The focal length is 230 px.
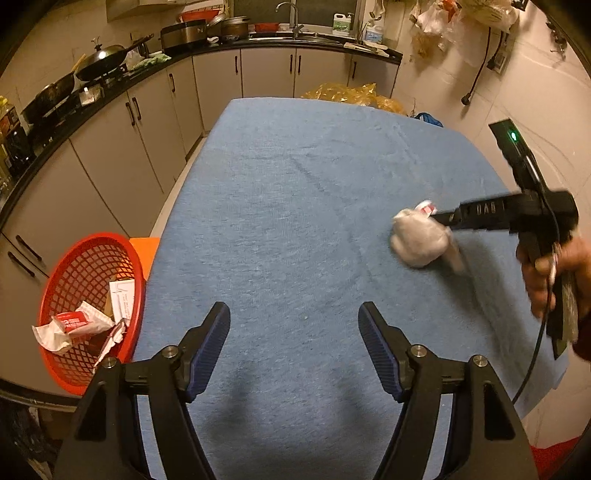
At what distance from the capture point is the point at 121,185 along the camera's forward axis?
76.7 centimetres

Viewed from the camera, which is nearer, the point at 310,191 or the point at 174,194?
the point at 310,191

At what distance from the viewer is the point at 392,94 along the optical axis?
1259 mm

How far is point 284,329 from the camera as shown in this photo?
18.5 centimetres

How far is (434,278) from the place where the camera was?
0.730 ft

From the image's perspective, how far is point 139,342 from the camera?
159mm

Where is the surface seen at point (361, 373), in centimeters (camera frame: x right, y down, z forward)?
(5.7, 10.9, 16.5)

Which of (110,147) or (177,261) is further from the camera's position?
(110,147)

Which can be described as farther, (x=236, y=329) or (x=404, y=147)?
(x=404, y=147)

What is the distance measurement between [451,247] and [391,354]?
0.720ft

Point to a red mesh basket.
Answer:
[92, 287]

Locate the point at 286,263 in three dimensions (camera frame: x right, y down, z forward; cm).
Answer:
(-0.8, 1.7, 22.1)

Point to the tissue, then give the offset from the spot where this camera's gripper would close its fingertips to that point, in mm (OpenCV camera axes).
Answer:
(417,239), offset (129, -41, 82)

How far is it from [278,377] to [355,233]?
0.557ft

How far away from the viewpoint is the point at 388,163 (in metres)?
0.339

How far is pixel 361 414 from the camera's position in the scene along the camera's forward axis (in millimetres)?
144

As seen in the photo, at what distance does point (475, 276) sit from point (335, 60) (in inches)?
60.10

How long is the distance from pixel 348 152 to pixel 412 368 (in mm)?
344

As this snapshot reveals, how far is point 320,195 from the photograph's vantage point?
279 mm
